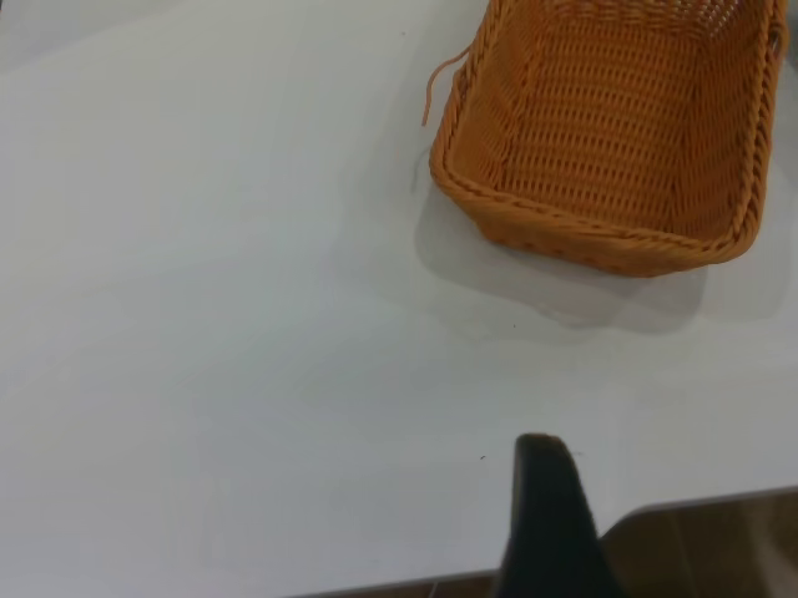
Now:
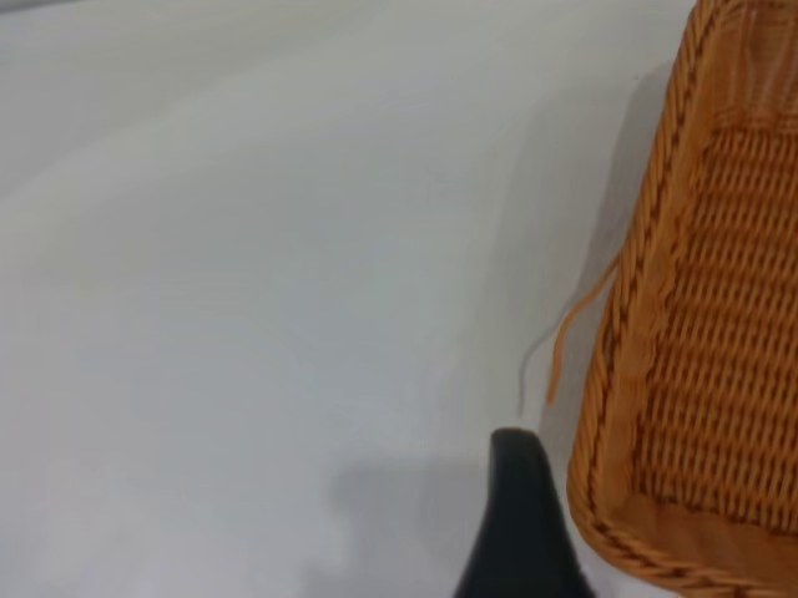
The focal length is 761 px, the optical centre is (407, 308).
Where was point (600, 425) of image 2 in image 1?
[454, 128]
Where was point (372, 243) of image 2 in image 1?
[308, 85]
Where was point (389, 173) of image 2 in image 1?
[324, 44]
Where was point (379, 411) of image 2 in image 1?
[305, 188]
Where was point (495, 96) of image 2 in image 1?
[405, 1]
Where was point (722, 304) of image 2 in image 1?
[557, 119]
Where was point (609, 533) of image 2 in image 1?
[454, 179]
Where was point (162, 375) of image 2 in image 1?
[139, 163]
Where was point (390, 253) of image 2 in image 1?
[322, 92]
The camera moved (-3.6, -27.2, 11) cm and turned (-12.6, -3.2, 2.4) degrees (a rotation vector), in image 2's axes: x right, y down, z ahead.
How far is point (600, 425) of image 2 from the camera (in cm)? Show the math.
Same point in image 1: (454, 128)
Lens distortion: small
Corrected for the turn = (454, 128) rotated by (12.6, 3.2, -2.4) degrees = (491, -66)
Shift in y = -66 - 425 = -491 px
Pixels from centre = -66 - 308 = -374 px
Depth = (focal length * move down - pixels from centre * move ahead) / shift = (761 * (-27.2) - (-374) * 11) / (-491) = (-20699.2 - (-4114)) / (-491) = -16585.2 / (-491) = 33.8 cm
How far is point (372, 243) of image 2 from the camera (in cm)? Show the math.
Same point in image 1: (308, 85)
Lens distortion: small
Corrected for the turn = (308, 85) rotated by (12.6, 3.2, -2.4) degrees = (330, -106)
Shift in y = -106 - 243 = -349 px
Pixels from centre = -106 - 308 = -414 px
Depth = (focal length * move down - pixels from centre * move ahead) / shift = (761 * (-27.2) - (-414) * 11) / (-349) = (-20699.2 - (-4554)) / (-349) = -16145.2 / (-349) = 46.3 cm
